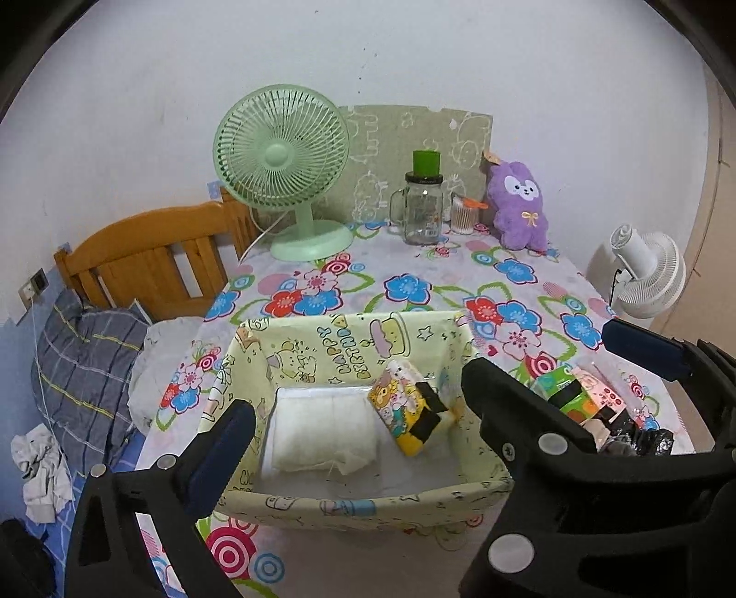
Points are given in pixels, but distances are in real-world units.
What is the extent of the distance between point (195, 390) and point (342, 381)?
0.188 meters

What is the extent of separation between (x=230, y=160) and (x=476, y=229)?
0.544m

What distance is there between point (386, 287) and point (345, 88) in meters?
0.448

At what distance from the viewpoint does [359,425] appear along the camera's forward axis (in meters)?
0.228

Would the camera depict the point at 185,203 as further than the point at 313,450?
Yes

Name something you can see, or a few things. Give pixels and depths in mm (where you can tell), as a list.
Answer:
- purple plush (518,206): 506 mm
- yellow cartoon-print box (350,500)
- wooden headboard (151,258): 634 mm
- white fan (643,271)
- colourful bear-print tissue pack (405,413): 225 mm
- glass jar mug (422,212)

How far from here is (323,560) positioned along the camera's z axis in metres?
0.162

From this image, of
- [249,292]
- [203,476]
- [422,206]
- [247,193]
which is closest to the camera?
[203,476]

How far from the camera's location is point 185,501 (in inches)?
2.13

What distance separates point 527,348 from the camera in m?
0.326

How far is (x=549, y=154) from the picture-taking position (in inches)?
20.43

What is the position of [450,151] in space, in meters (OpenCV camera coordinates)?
(0.181, -0.388, 0.544)

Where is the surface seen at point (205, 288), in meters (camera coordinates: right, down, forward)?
(-0.482, -0.097, 0.722)

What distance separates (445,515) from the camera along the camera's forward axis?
0.473ft

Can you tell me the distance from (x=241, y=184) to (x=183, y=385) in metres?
0.309

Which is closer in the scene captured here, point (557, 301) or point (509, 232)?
point (557, 301)

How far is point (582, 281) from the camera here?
17.74 inches

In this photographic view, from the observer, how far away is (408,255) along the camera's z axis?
51.5cm
